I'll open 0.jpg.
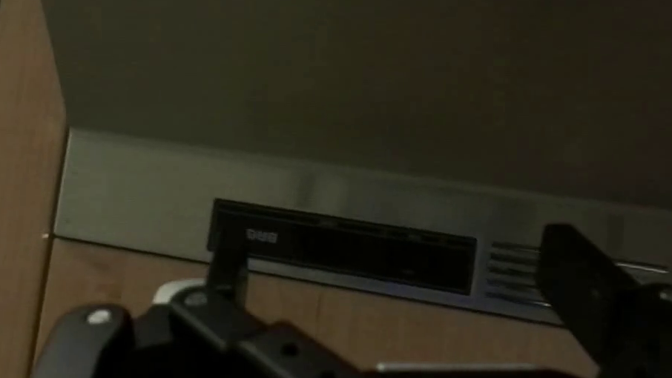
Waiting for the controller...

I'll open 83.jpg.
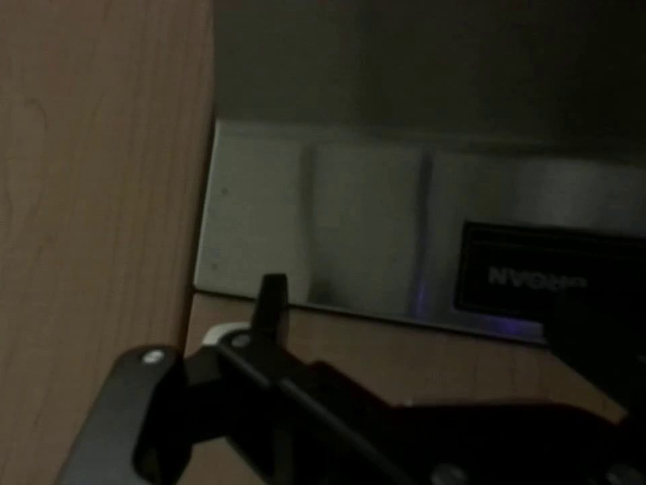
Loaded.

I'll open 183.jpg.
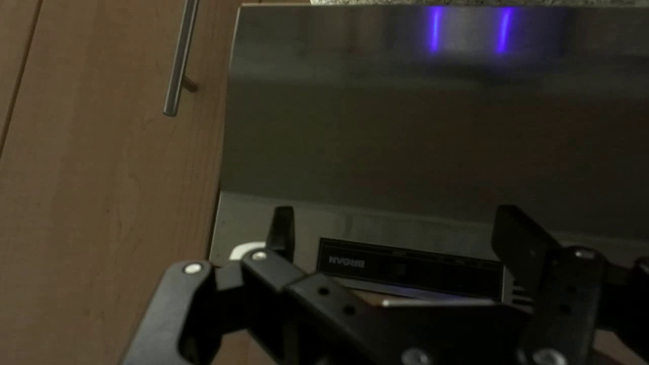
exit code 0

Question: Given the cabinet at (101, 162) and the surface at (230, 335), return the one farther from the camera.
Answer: the cabinet at (101, 162)

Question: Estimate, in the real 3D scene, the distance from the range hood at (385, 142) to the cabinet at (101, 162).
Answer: 293 millimetres

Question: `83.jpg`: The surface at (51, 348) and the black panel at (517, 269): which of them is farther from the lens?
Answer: the surface at (51, 348)

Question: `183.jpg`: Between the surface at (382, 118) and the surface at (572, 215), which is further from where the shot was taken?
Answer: the surface at (572, 215)

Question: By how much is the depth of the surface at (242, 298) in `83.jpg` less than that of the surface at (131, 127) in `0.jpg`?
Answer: 120 millimetres

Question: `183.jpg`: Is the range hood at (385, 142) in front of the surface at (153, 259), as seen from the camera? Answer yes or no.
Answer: yes

